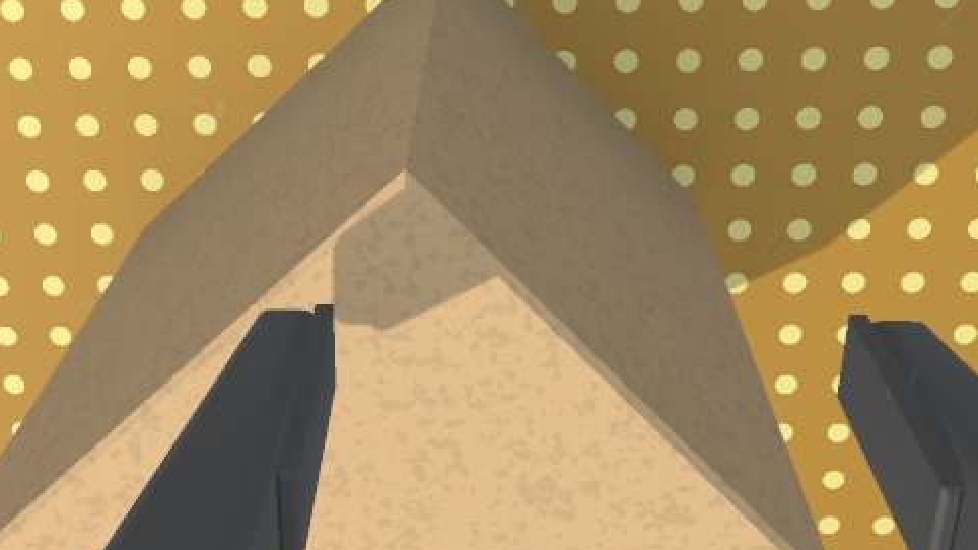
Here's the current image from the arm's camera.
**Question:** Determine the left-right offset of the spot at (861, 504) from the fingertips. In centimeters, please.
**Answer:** 6.1 cm right

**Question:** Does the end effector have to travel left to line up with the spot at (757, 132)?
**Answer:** no

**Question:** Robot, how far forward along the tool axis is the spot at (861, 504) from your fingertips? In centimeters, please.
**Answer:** 10.2 cm

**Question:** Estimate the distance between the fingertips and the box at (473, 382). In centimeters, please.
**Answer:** 1.2 cm

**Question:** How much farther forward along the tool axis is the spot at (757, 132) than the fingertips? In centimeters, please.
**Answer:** 10.4 cm

